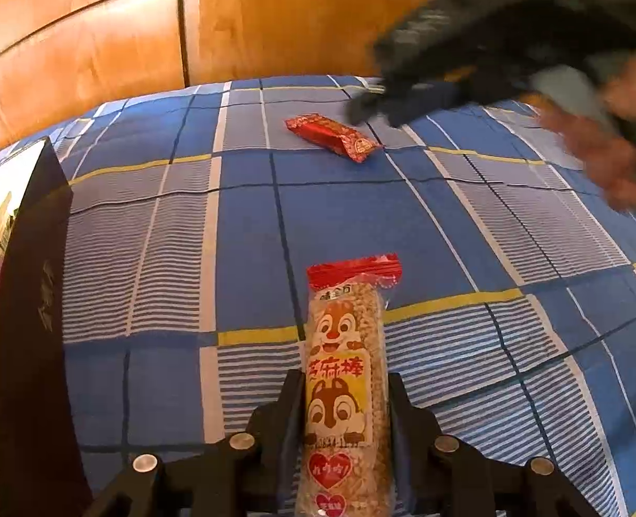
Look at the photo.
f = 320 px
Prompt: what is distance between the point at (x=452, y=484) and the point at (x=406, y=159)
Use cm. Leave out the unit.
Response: 24.3

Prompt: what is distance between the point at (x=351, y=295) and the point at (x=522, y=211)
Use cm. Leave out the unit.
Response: 19.3

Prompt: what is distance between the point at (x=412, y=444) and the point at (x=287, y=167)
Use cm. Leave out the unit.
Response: 19.9

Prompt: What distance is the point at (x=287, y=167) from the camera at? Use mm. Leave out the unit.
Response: 228

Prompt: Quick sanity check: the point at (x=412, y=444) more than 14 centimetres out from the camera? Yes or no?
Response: no

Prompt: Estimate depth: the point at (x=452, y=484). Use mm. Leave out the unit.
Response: 53

